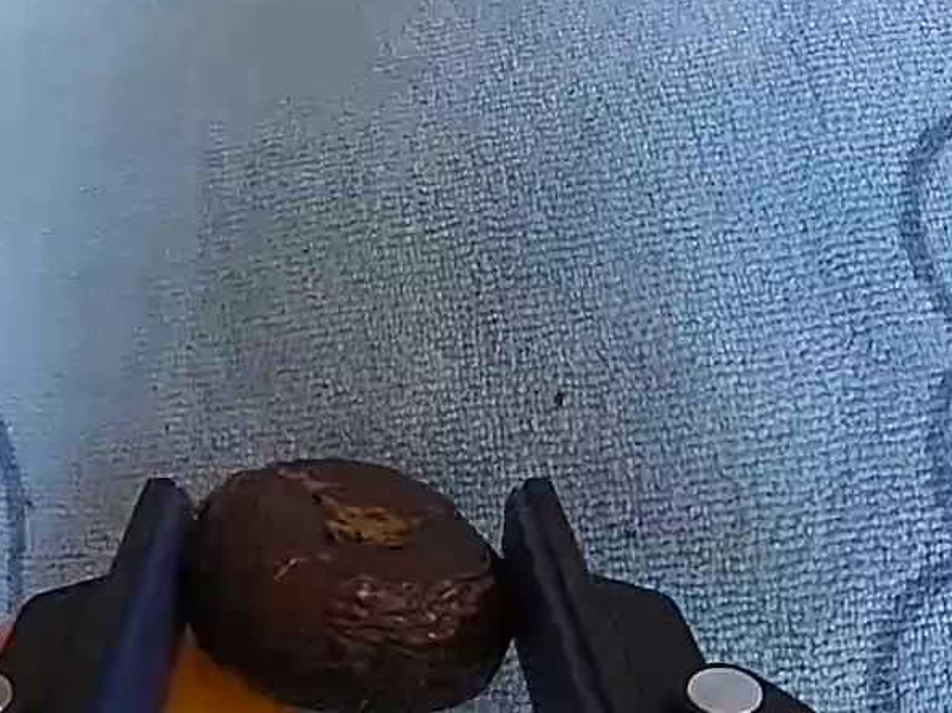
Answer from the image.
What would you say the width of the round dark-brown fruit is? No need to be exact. about 4cm
